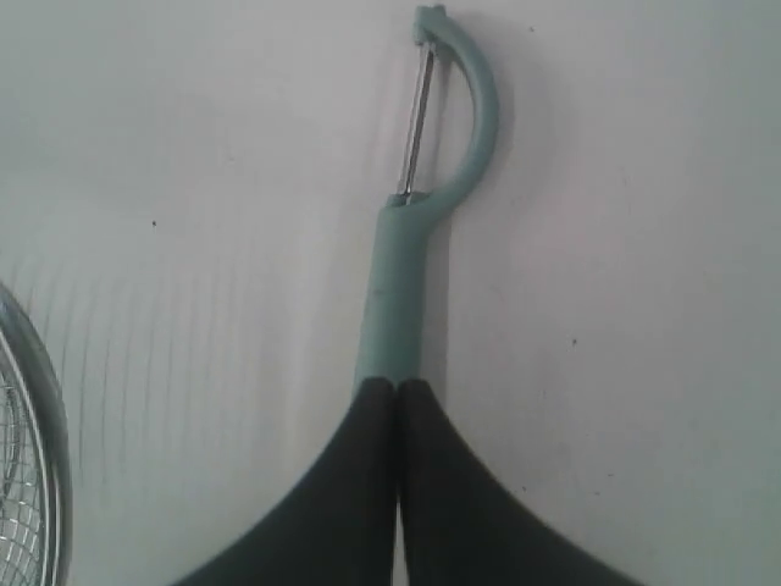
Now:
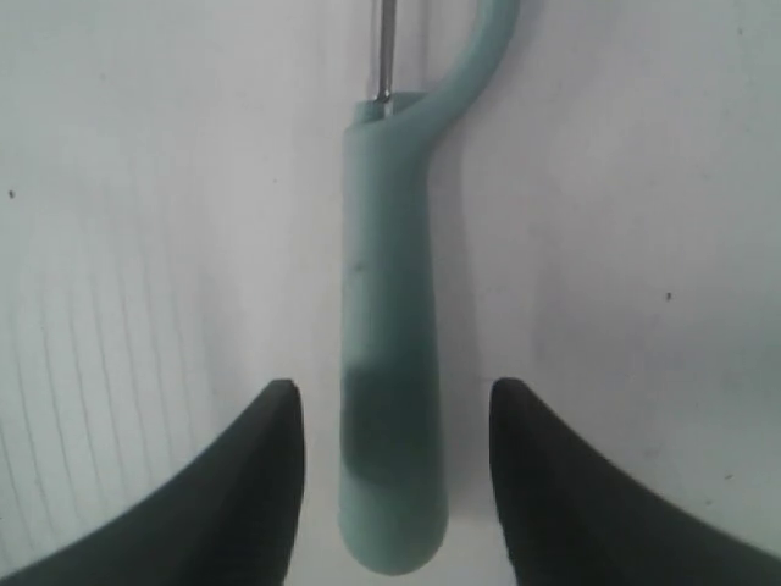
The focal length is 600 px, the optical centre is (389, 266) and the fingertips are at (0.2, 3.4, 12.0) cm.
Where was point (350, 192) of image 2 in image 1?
[378, 247]
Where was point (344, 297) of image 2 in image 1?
[365, 316]
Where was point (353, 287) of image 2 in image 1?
[373, 305]
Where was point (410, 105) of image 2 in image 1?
[422, 199]
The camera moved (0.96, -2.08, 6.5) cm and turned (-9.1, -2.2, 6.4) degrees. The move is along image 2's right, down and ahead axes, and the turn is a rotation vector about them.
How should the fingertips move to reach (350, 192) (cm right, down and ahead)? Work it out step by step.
Match in image 1: (378, 247)
Lens distortion: small
Corrected for the turn = (378, 247) rotated by (9.1, 2.2, -6.4) degrees = (394, 151)
Parallax in x = 394 − 350 = 44 px
Pixels from centre = 394 − 389 = 5 px
Depth = (focal length × move right − pixels from centre × move ahead) / parallax = (600 × 0.96 − 5 × 6.5) / 44 = (576 − 32.5) / 44 = 543.5 / 44 = 12.4 cm
Right of the camera = (x − centre x) × depth / focal length = (350 − 389) × 12.4 / 600 = -0.8 cm
Down from the camera = (y − centre y) × depth / focal length = (192 − 266) × 12.4 / 600 = -1.5 cm
From the fingertips = (right, down, depth) − fingertips = (-0.8, -1.5, 12.4) − (0.2, 3.4, 12.0) = (-1.0, -4.9, 0.4) cm
Is that point where the fingertips would close? no
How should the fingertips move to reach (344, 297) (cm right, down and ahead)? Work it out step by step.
Match in image 1: (365, 316)
Lens distortion: small
Corrected for the turn = (365, 316) rotated by (9.1, 2.2, -6.4) degrees = (388, 222)
Parallax in y = 222 − 297 = -75 px
Pixels from centre = 222 − 266 = -44 px
Depth = (focal length × move down − pixels from centre × move ahead) / parallax = (600 × (-2.08) − (-44) × 6.5) / (-75) = (-1248 − (-286)) / (-75) = -962 / (-75) = 12.8 cm
Right of the camera = (x − centre x) × depth / focal length = (344 − 389) × 12.8 / 600 = -1.0 cm
Down from the camera = (y − centre y) × depth / focal length = (297 − 266) × 12.8 / 600 = 0.7 cm
From the fingertips = (right, down, depth) − fingertips = (-1.0, 0.7, 12.8) − (0.2, 3.4, 12.0) = (-1.2, -2.7, 0.8) cm
Is that point where the fingertips would close? no
